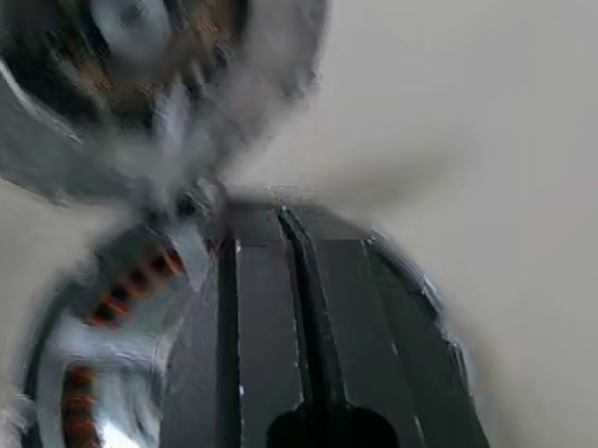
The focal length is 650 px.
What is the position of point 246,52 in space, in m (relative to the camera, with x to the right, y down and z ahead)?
(-0.010, -0.033, 0.121)

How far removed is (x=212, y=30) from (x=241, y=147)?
2.4 centimetres

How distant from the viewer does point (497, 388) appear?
0.536 ft

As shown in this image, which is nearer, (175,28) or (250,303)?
(250,303)

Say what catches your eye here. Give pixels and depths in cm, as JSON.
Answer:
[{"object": "lid", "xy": [123, 0], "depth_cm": 10.3}]

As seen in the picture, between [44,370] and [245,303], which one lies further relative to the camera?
[44,370]

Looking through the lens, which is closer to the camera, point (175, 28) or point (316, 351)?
point (316, 351)

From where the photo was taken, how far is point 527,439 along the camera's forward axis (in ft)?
0.521

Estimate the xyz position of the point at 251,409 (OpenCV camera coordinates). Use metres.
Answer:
(-0.005, 0.017, 0.063)

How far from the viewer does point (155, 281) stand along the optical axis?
13.9cm

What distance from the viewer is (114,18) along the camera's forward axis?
0.342 ft

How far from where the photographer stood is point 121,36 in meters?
0.107

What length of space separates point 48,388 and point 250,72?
0.263 feet

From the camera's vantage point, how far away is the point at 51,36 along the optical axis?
0.102 meters

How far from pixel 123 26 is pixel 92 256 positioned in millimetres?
58

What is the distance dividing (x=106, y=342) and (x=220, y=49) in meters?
0.069

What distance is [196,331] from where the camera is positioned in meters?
0.071

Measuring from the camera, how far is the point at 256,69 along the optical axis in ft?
0.398
